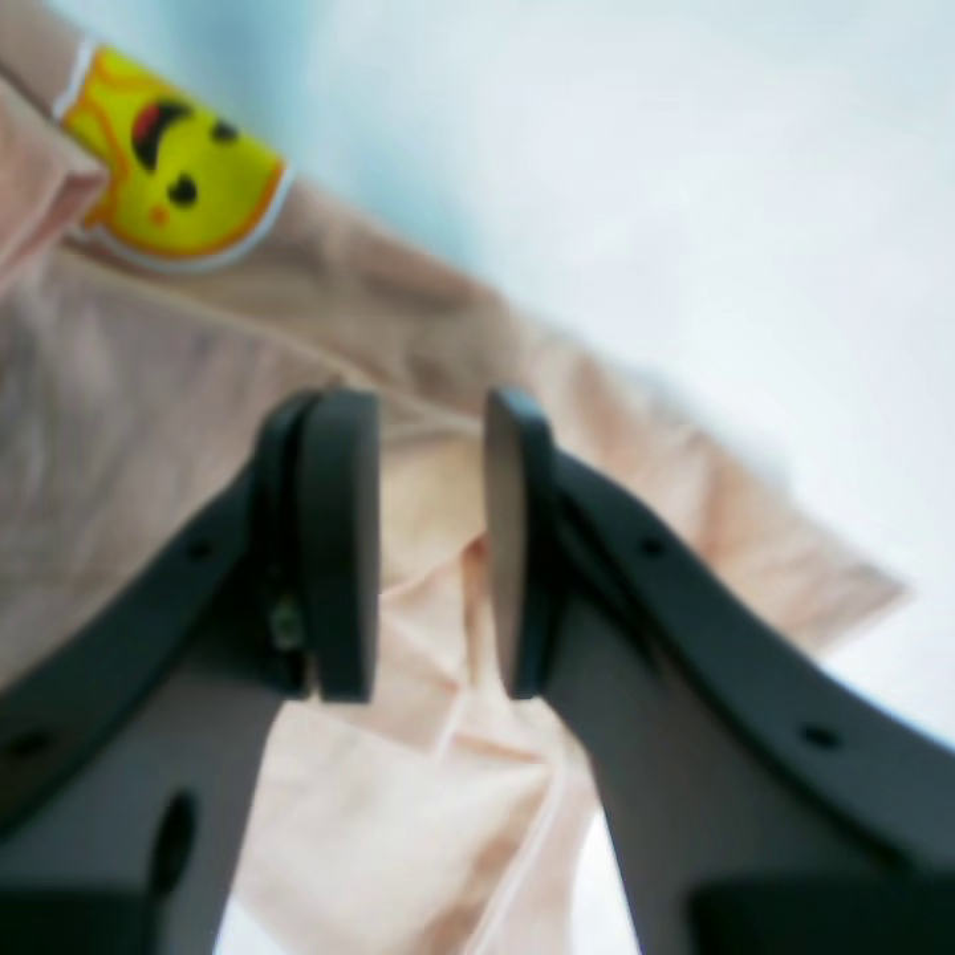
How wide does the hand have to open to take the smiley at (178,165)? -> Approximately 68mm.
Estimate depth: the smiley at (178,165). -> Approximately 220mm.
